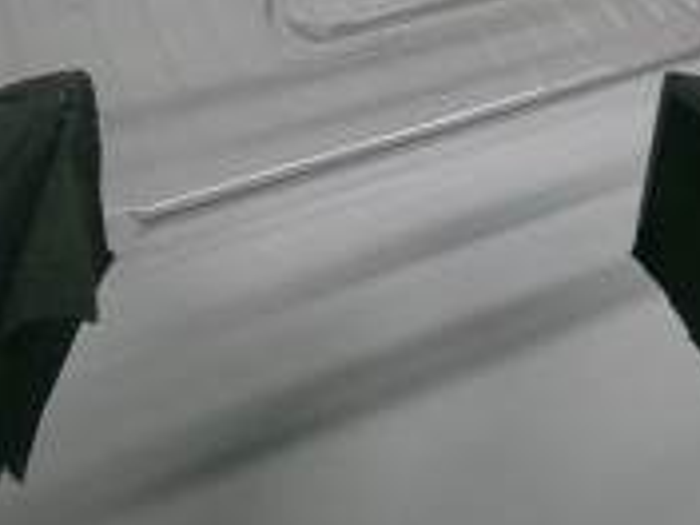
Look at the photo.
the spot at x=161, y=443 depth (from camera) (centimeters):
12.9
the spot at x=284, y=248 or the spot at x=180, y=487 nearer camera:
spot at x=180, y=487
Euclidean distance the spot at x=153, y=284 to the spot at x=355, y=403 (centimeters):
3.8
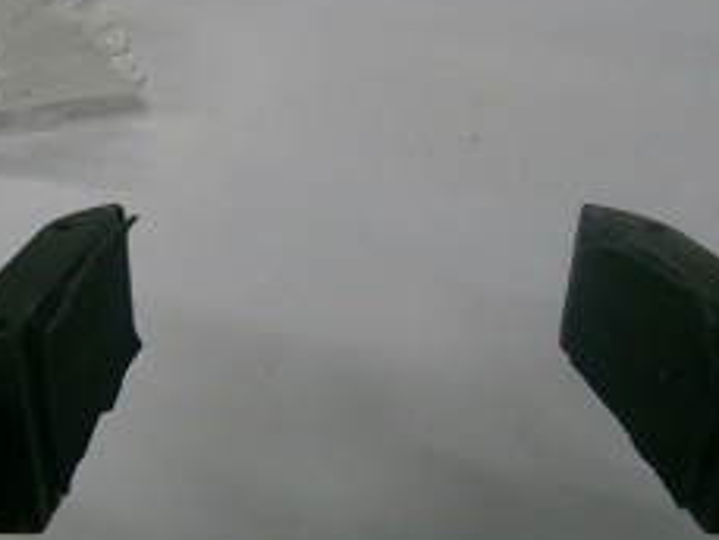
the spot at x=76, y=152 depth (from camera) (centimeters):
18.7
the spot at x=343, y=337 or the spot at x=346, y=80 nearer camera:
spot at x=343, y=337
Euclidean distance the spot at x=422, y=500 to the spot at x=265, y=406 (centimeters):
3.4
